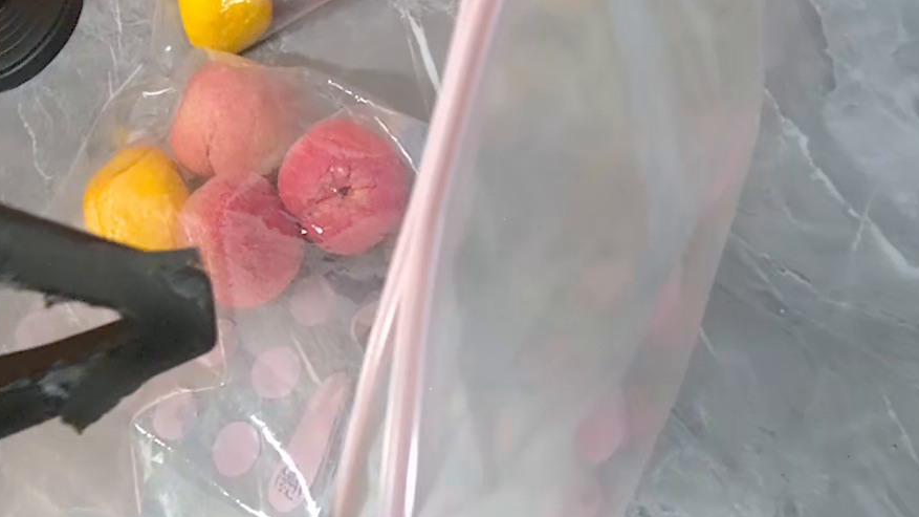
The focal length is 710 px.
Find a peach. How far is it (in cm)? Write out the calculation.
Location: (347, 174)
Opposite edges: (297, 221), (396, 148)
Apparent size = sqrt((396 - 297)^2 + (221 - 148)^2) = 123 px
Physical size ≈ 5.6 cm
Distance = focal length * physical size / apparent size = 710 * 5.6 / 123 = 32.3 cm
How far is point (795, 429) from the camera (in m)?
0.270
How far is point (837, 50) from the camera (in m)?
0.319
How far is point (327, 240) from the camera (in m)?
0.338
